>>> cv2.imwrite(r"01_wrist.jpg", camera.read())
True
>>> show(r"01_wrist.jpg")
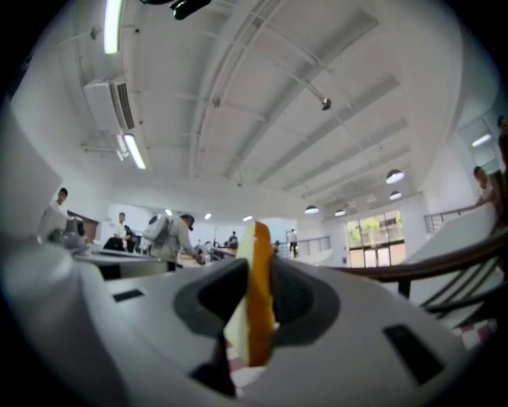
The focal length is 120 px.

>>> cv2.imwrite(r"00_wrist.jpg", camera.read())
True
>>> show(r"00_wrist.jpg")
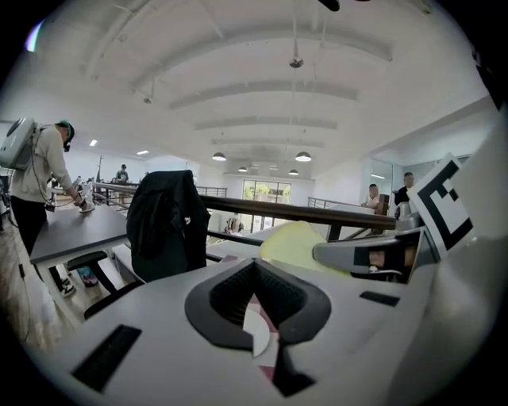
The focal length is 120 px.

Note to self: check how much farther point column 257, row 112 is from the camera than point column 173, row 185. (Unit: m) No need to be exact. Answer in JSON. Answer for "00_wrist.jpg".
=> {"value_m": 3.0}
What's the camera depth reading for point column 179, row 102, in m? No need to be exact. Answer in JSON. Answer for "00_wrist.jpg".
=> {"value_m": 2.8}
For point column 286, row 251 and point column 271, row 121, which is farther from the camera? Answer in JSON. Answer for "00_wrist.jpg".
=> {"value": "point column 271, row 121"}
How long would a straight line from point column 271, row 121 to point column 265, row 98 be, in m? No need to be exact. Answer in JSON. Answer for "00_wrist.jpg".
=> {"value_m": 1.1}
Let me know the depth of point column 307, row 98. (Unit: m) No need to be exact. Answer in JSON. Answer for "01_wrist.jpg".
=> {"value_m": 1.9}
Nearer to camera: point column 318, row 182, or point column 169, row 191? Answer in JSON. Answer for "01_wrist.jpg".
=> {"value": "point column 169, row 191"}
